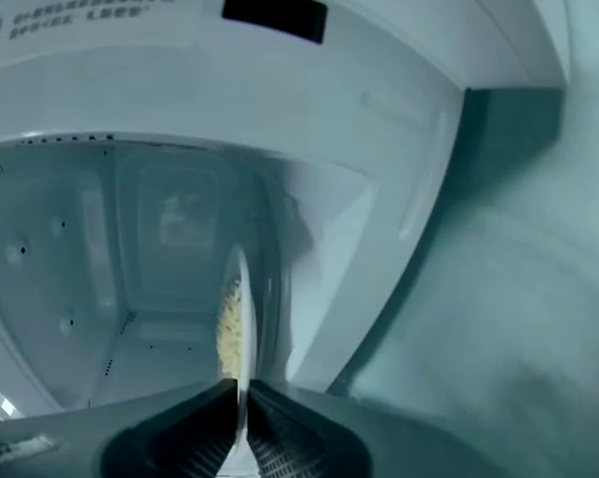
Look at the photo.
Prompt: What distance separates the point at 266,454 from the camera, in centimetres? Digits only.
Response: 6.7

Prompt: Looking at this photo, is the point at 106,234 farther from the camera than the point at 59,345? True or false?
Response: true

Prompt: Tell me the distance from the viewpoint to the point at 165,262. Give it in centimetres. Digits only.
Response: 25.3

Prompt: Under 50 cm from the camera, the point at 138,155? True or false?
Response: true

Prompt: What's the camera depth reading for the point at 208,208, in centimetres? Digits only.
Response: 24.8

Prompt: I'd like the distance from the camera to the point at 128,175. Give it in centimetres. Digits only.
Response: 19.8

